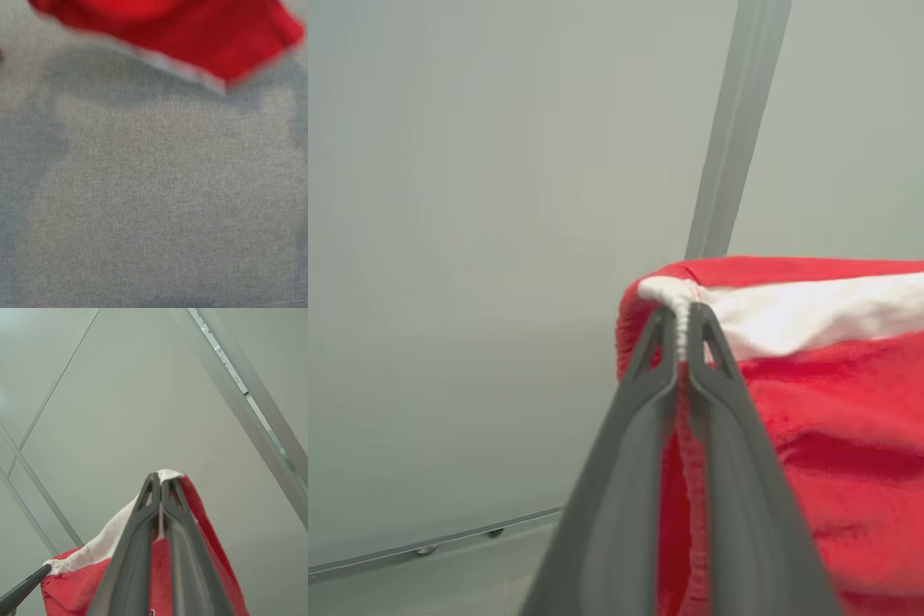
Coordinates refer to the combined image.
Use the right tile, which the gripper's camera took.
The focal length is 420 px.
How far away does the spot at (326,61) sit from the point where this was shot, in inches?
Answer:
About 11.9 inches
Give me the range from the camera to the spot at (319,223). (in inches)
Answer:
About 14.1 inches
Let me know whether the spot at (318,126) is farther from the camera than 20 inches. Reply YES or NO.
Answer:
NO
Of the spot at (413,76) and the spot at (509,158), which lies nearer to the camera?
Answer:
The spot at (413,76)
